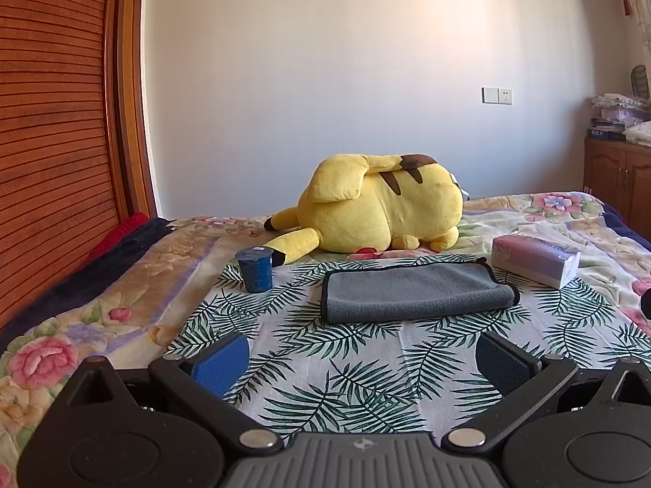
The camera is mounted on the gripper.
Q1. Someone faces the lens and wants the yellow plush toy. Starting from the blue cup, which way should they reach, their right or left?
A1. Left.

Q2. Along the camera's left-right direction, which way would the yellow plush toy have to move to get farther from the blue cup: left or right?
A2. Right.

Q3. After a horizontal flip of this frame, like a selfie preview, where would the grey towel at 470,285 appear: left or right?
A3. Left.

